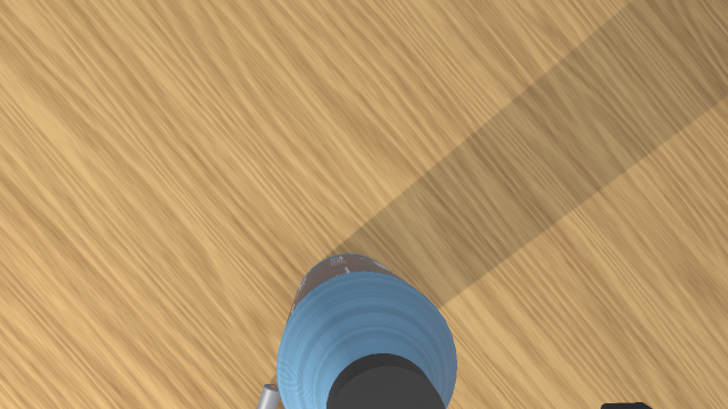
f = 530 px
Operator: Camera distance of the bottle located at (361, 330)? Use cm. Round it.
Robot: 16 centimeters
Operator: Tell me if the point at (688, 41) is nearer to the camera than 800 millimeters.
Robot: yes
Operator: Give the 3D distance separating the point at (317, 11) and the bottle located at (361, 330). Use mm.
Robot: 216 millimeters
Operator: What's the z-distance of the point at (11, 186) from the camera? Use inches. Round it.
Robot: 12 inches
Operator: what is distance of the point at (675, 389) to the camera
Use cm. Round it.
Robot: 32 centimeters
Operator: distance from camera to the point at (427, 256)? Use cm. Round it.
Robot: 31 centimeters
